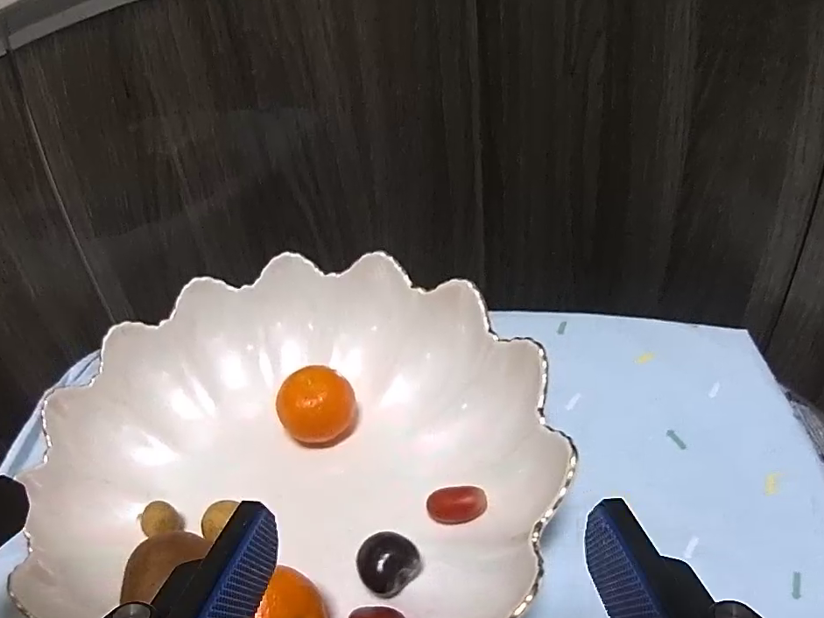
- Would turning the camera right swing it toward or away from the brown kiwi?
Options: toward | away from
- away from
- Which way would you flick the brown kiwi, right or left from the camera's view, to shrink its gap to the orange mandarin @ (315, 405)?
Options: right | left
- right
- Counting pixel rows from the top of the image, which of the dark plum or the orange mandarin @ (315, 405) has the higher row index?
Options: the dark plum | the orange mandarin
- the dark plum
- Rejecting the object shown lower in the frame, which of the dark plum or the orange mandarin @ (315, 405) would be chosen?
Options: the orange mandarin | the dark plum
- the orange mandarin
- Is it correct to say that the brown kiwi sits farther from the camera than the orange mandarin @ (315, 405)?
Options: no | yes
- no
